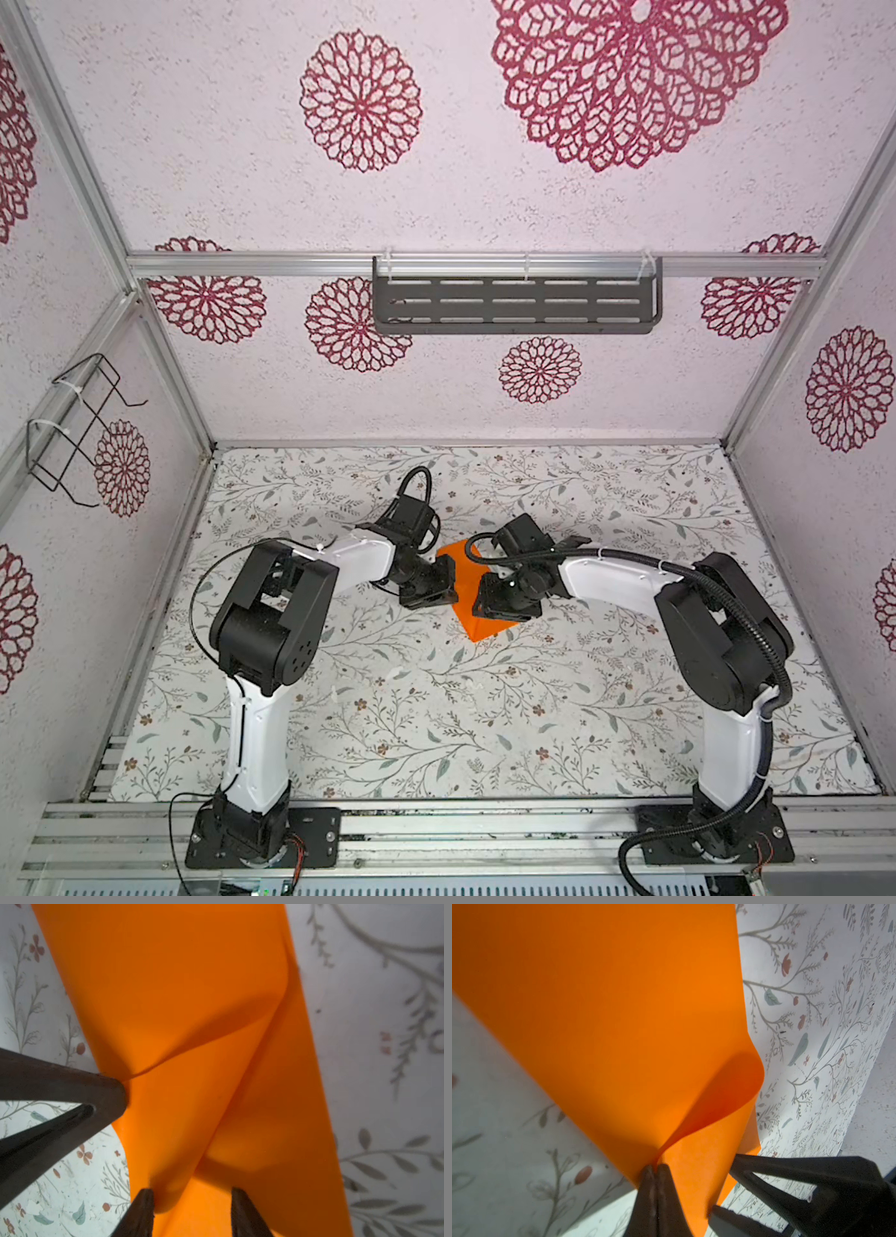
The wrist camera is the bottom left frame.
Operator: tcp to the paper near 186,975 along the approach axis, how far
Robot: 1.1 inches
